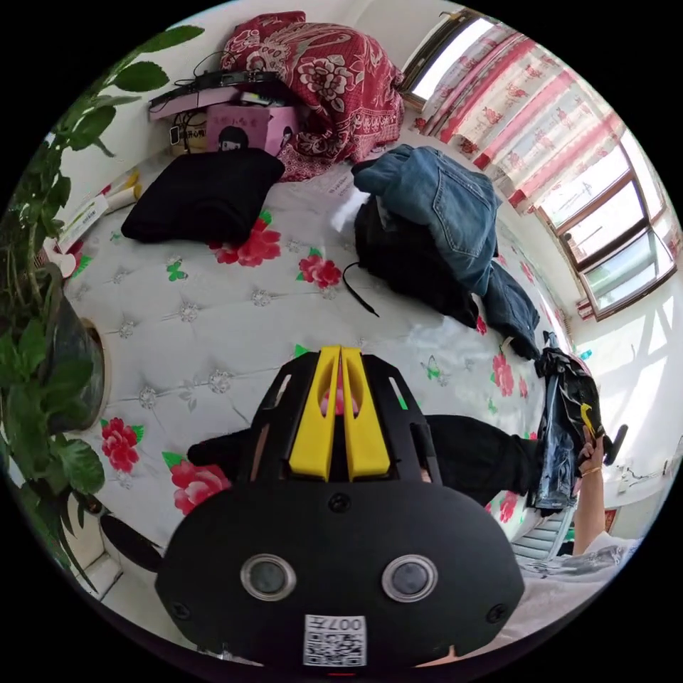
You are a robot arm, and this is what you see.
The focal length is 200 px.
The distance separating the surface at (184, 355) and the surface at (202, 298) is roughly 84 mm.
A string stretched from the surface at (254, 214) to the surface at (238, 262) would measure 90 mm.
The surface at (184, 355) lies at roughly 209 mm from the camera.
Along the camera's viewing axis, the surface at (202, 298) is 237 mm out.
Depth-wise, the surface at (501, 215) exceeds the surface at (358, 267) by 622 mm.
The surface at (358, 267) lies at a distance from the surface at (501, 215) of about 1490 mm.
